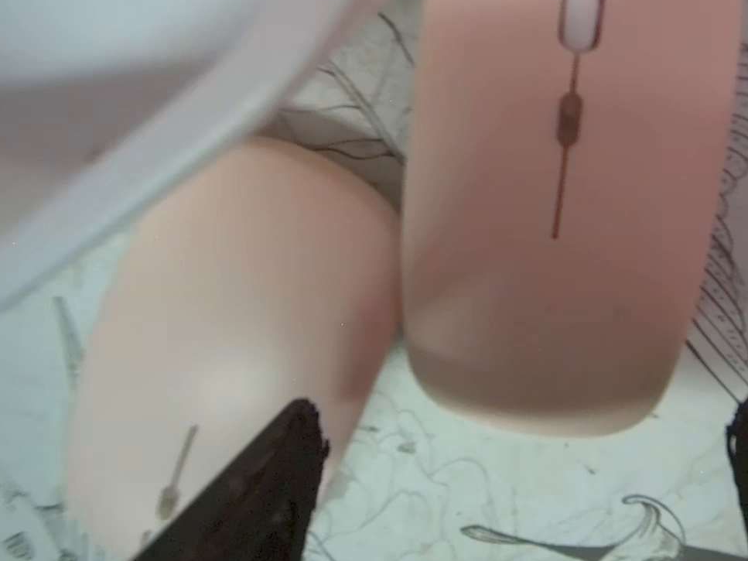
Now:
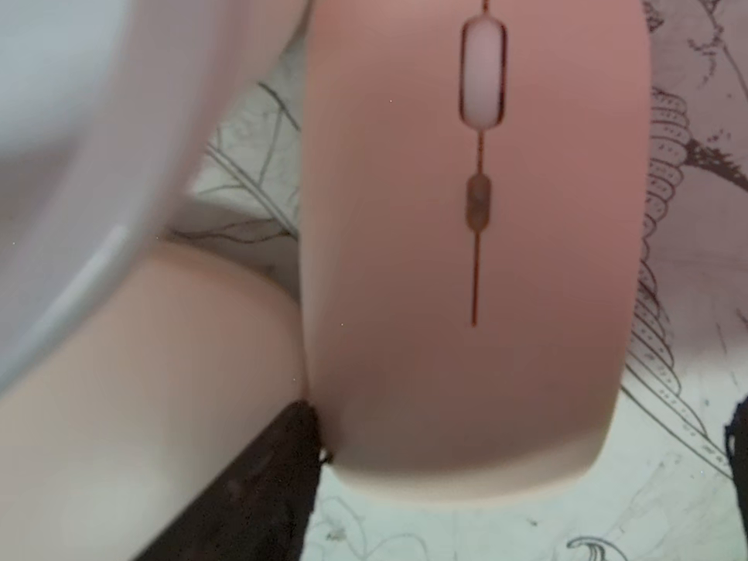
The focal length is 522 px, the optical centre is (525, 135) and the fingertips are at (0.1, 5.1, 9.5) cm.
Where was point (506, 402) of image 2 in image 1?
[578, 320]
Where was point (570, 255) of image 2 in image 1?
[650, 185]
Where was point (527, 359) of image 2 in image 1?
[601, 281]
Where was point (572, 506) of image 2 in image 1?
[630, 460]
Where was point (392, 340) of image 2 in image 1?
[479, 247]
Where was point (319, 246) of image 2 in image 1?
[423, 154]
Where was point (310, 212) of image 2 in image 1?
[418, 122]
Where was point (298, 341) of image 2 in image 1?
[396, 245]
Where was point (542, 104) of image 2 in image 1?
[636, 35]
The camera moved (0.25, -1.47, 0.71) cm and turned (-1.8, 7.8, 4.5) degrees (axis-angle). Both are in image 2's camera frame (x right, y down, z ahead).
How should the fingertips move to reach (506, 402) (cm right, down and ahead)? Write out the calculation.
Match in image 1: (578, 320)
Lens distortion: small
With the camera's turn undone = (578, 320) rotated by (1.8, -7.8, -4.5) degrees = (520, 299)
Parallax in y = 299 − 402 = -103 px
Pixels from centre = 299 − 135 = 164 px
Depth = (focal length × move down − pixels from centre × move ahead) ÷ parallax = (522 × (-1.47) − 164 × 0.71) ÷ (-103) = (-767.34 − 116.44) ÷ (-103) = -883.78 ÷ (-103) = 8.6 cm
Right of the camera ≈ -0.3 cm
Down from the camera ≈ 4.1 cm
From the fingertips = (right, down, depth) − fingertips = (-0.3, 4.1, 8.6) − (0.1, 5.1, 9.5) = (-0.4, -1.0, -0.9) cm
Is that point where the fingertips would close? maybe
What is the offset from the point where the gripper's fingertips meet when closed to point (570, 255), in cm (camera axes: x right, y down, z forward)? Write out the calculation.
Match in image 1: (650, 185)
Lens distortion: small
With the camera's turn undone = (650, 185) rotated by (1.8, -7.8, -4.5) degrees = (579, 161)
Parallax in y = 161 − 255 = -94 px
Pixels from centre = 161 − 135 = 26 px
Depth = (focal length × move down − pixels from centre × move ahead) ÷ parallax = (522 × (-1.47) − 26 × 0.71) ÷ (-94) = (-767.34 − 18.46) ÷ (-94) = -785.8 ÷ (-94) = 8.4 cm
Right of the camera = (x − centre x) × depth ÷ focal length = (570 − 525) × 8.4 ÷ 522 = 0.7 cm
Down from the camera = (y − centre y) × depth ÷ focal length = (255 − 135) × 8.4 ÷ 522 = 1.9 cm
From the fingertips = (right, down, depth) − fingertips = (0.7, 1.9, 8.4) − (0.1, 5.1, 9.5) = (0.6, -3.2, -1.1) cm
Is that point where the fingertips would close? no
